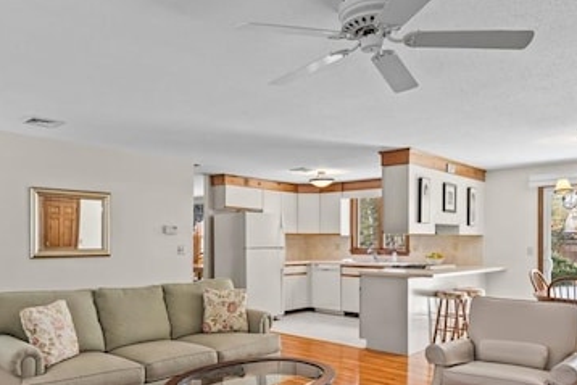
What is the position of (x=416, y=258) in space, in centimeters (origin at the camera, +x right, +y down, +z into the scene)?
(203, 108, 789)

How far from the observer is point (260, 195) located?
8109 millimetres

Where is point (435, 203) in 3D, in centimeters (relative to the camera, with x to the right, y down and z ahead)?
(178, 16, 609)

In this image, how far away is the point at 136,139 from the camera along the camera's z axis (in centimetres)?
502

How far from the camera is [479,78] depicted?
336 cm

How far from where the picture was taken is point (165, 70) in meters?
3.10

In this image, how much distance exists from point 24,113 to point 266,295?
463 centimetres

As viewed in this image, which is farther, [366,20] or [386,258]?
[386,258]

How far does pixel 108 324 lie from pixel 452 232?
4.83m

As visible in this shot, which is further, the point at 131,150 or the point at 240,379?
the point at 131,150

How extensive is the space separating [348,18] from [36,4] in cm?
141

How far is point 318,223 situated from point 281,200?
84 cm

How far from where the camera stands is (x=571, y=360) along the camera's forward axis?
2.77 m

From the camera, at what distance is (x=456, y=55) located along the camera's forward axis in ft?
9.76

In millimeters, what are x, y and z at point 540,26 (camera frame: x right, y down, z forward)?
(1232, -802, 2594)

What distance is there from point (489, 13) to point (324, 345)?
429cm

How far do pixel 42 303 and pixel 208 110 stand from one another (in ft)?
6.37

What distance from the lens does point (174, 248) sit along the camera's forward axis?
6.08 metres

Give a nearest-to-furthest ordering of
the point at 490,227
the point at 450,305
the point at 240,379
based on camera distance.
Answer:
the point at 240,379 → the point at 450,305 → the point at 490,227

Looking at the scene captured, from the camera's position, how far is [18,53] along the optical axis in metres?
2.80

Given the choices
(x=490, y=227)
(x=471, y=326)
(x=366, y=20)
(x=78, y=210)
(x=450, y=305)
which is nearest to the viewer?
(x=366, y=20)

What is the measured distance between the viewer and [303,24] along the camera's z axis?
8.26 ft

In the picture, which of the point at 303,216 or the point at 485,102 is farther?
the point at 303,216
